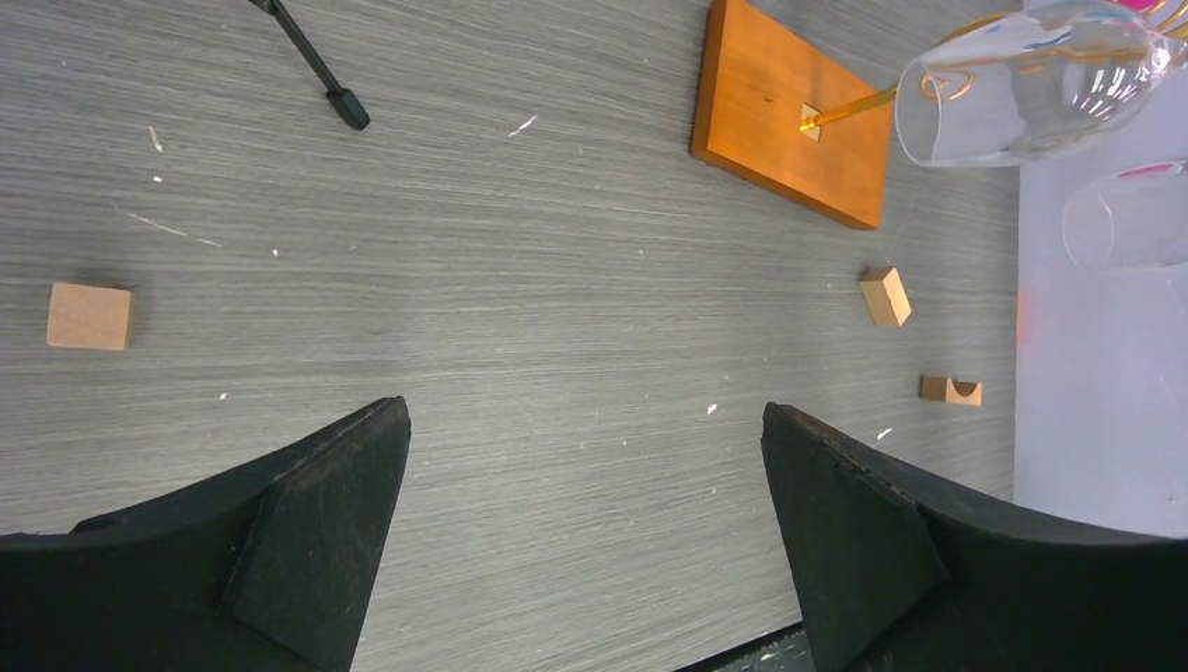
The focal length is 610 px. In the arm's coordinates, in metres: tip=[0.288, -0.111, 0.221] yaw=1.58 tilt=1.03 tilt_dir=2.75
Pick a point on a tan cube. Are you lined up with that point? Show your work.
Tan cube: pixel (88, 308)
Going straight down, the gripper lands at: (374, 385)
Gap right in the image ≈ -0.117 m
Gap up in the image ≈ 0.032 m
Image right, in the arm's axes = (cos(yaw), sin(yaw)) = (cos(1.58), sin(1.58)) = (-0.009, 1.000)
Image up, in the arm's axes = (-sin(yaw), cos(yaw)) = (-1.000, -0.009)
Move = gap right × image right + gap up × image up = -0.117 × (-0.009, 1.000) + 0.032 × (-1.000, -0.009) = (-0.031, -0.117) m
Goal = tip + move = (0.288, -0.111) + (-0.031, -0.117) = (0.257, -0.228) m
Length of the move = √((-0.031)² + (-0.117)²) = 0.121 m
Lined up (within 0.02 m)? 0.121 ≥ 0.02, so no
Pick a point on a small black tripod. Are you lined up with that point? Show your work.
Small black tripod: pixel (339, 97)
Going straight down, the gripper lands at: (374, 385)
Gap right in the image ≈ -0.025 m
Gap up in the image ≈ 0.141 m
Image right, in the arm's axes = (cos(yaw), sin(yaw)) = (cos(1.58), sin(1.58)) = (-0.009, 1.000)
Image up, in the arm's axes = (-sin(yaw), cos(yaw)) = (-1.000, -0.009)
Move = gap right × image right + gap up × image up = -0.025 × (-0.009, 1.000) + 0.141 × (-1.000, -0.009) = (-0.141, -0.026) m
Goal = tip + move = (0.288, -0.111) + (-0.141, -0.026) = (0.147, -0.137) m
Length of the move = √((-0.141)² + (-0.026)²) = 0.143 m
Lined up (within 0.02 m)? 0.143 ≥ 0.02, so no
